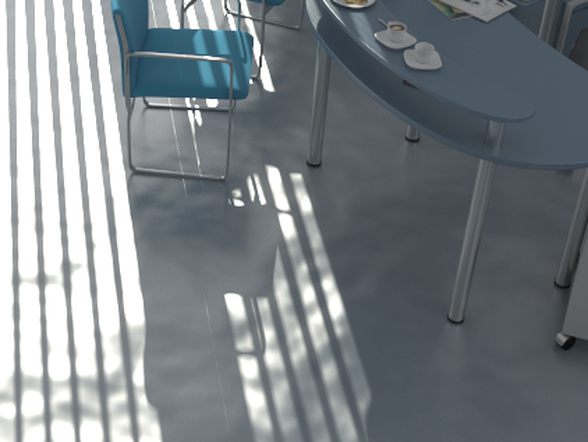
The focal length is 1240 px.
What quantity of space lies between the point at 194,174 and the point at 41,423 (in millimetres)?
1438

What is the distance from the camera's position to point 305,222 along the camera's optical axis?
4.81 meters

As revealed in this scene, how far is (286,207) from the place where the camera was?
4883 mm

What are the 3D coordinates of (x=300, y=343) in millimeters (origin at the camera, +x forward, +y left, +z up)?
(4256, -22, -424)

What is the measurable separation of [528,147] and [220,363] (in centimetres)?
124

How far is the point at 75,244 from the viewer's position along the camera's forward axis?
460cm

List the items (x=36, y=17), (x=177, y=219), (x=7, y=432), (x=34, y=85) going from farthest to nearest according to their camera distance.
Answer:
(x=36, y=17) > (x=34, y=85) > (x=177, y=219) > (x=7, y=432)

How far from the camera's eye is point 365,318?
173 inches

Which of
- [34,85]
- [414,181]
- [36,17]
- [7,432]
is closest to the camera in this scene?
[7,432]

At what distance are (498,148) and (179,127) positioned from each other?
177cm

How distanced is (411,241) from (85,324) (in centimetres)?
130

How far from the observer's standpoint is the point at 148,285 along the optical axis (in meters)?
4.45

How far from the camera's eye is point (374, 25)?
421 centimetres

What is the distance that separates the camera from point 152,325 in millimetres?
4277

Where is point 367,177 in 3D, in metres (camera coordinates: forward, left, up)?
(5.08, -0.30, 0.17)

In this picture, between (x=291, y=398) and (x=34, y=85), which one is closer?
(x=291, y=398)

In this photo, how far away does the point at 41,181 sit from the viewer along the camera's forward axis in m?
4.90

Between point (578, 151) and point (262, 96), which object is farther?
point (262, 96)

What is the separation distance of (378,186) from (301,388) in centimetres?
122

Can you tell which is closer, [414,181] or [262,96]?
[414,181]

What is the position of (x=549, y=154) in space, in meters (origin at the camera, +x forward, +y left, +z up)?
(3.93, -0.81, 0.21)

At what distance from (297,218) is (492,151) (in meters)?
1.12

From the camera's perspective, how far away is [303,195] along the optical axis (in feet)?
16.2
